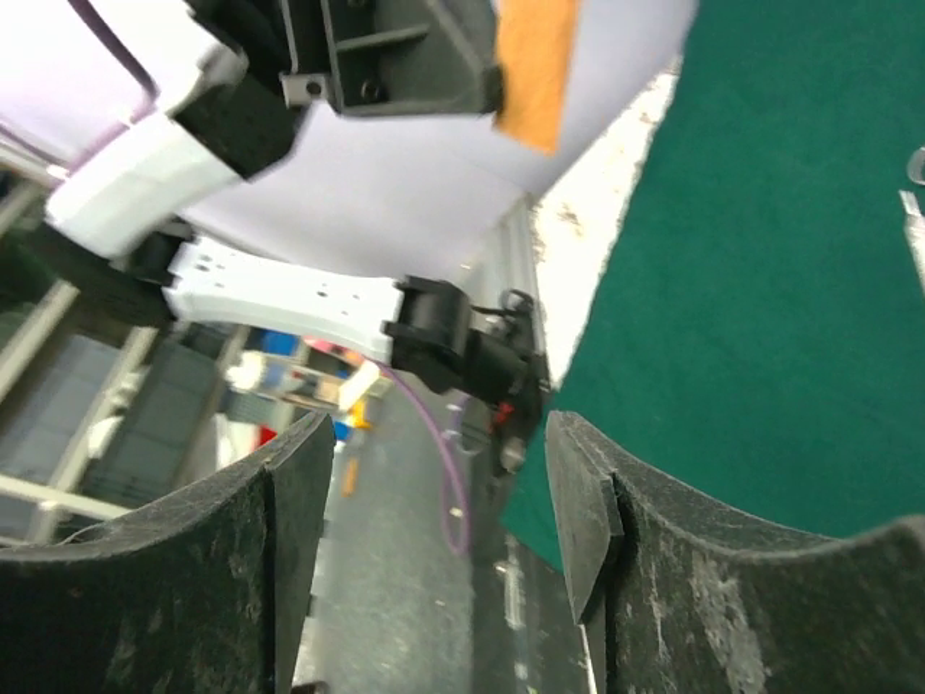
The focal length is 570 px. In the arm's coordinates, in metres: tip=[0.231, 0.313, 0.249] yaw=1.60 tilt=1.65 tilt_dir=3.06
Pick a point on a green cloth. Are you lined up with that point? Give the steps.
Green cloth: at (749, 357)
Spot straight below the gripper: (874, 619)
Error right in the image ≈ 0.009 m, after correcting for the viewing angle (in raw pixels, the point is left of the landing spot)
Error up in the image ≈ 0.156 m
Image right, in the arm's axes = (cos(yaw), sin(yaw)) = (cos(1.60), sin(1.60)) = (-0.029, 1.000)
Image up, in the arm's axes = (-sin(yaw), cos(yaw)) = (-1.000, -0.029)
Move = error right × image right + error up × image up = 0.009 × (-0.029, 1.000) + 0.156 × (-1.000, -0.029) = (-0.156, 0.004) m
New position = tip + move = (0.231, 0.313) + (-0.156, 0.004) = (0.075, 0.317) m
Length of the move = √((-0.156)² + 0.004²) = 0.156 m
Lined up (within 0.02 m)? 0.156 ≥ 0.02, so no
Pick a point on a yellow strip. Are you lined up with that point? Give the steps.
Yellow strip: at (535, 28)
Spot straight below the gripper: (874, 619)
Error right in the image ≈ 0.077 m, after correcting for the viewing angle (in raw pixels, the point is left of the landing spot)
Error up in the image ≈ 0.066 m
Image right, in the arm's axes = (cos(yaw), sin(yaw)) = (cos(1.60), sin(1.60)) = (-0.029, 1.000)
Image up, in the arm's axes = (-sin(yaw), cos(yaw)) = (-1.000, -0.029)
Move = error right × image right + error up × image up = 0.077 × (-0.029, 1.000) + 0.066 × (-1.000, -0.029) = (-0.068, 0.075) m
New position = tip + move = (0.231, 0.313) + (-0.068, 0.075) = (0.163, 0.388) m
Length of the move = √((-0.068)² + 0.075²) = 0.101 m
Lined up (within 0.02 m)? 0.101 ≥ 0.02, so no
